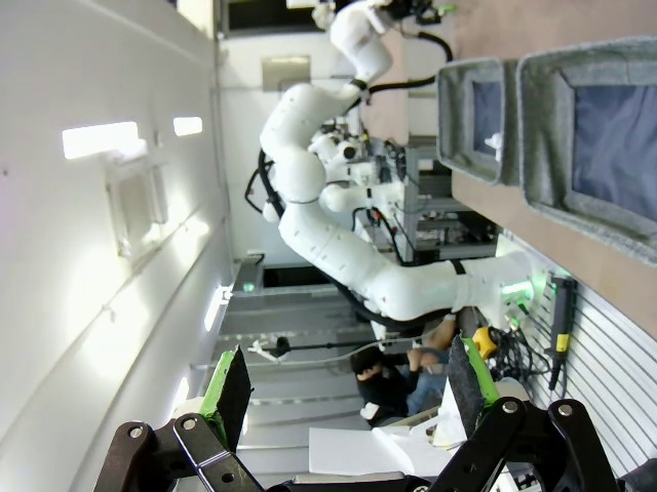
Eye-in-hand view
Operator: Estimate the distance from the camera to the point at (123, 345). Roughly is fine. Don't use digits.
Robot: two hundred twenty-three centimetres
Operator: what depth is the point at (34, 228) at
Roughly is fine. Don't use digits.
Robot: one hundred forty-seven centimetres
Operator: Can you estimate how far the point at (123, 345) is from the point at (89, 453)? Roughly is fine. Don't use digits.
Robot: eighty centimetres
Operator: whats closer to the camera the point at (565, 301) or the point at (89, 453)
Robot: the point at (565, 301)
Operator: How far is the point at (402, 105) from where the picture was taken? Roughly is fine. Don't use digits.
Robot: one hundred sixty-five centimetres
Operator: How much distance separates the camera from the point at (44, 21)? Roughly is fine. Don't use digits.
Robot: one hundred thirty-six centimetres
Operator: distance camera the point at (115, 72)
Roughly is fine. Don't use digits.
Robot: two hundred thirty-one centimetres
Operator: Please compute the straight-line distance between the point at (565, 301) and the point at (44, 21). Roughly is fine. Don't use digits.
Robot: two hundred sixty-four centimetres
